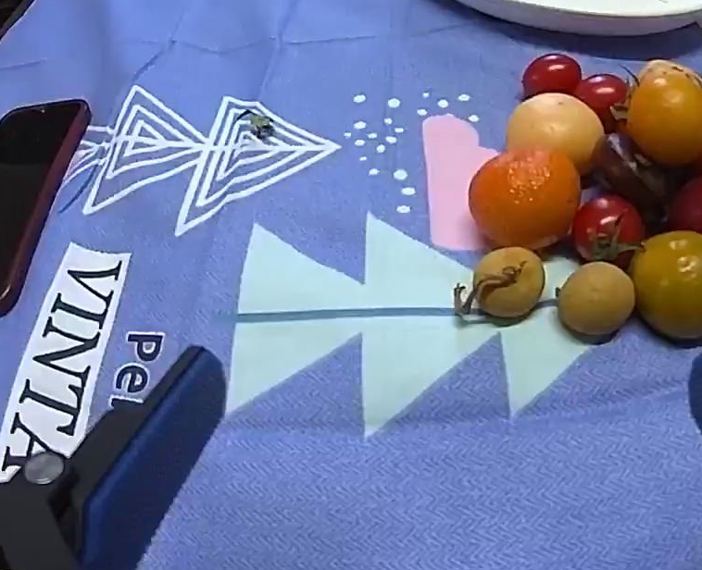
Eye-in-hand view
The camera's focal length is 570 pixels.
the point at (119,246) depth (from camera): 25.9 cm.
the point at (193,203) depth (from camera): 26.8 cm.
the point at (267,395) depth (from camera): 20.9 cm.
